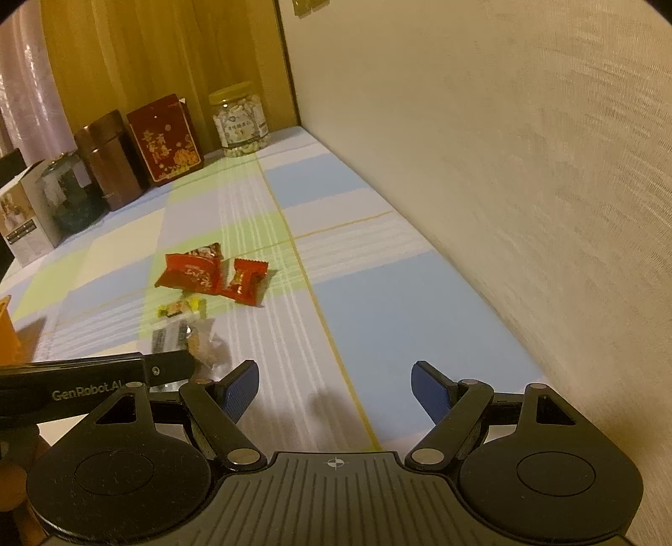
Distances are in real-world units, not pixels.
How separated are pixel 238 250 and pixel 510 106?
29.0 cm

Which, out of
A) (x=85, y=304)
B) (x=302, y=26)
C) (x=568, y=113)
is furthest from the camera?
(x=302, y=26)

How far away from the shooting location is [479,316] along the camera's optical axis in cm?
22.3

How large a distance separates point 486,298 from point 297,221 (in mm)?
222

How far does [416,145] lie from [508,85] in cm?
13.0

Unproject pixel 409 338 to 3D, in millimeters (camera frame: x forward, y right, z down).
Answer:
(220, 56, 35)

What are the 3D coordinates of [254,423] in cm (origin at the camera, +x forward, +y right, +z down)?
(19.1, -5.2, 8.8)

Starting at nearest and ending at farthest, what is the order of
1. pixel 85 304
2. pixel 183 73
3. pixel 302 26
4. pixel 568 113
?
pixel 568 113, pixel 85 304, pixel 302 26, pixel 183 73

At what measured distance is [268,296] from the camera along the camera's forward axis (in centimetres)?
27.4

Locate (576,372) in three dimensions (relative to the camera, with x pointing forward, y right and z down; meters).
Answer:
(0.148, 0.154, 0.052)

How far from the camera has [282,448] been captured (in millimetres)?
176

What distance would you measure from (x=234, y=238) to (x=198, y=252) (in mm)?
50

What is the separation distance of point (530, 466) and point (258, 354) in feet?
0.684

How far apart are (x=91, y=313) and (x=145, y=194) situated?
0.337 meters

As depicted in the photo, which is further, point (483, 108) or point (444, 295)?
point (444, 295)

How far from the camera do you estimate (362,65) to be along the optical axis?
0.278 m

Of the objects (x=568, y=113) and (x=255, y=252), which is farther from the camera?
(x=255, y=252)

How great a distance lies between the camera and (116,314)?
0.294 metres

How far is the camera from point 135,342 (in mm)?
258

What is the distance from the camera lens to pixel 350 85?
1.085 feet

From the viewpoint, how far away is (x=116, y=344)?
260mm

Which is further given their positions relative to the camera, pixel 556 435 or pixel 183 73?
pixel 183 73

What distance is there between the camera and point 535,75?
0.351ft
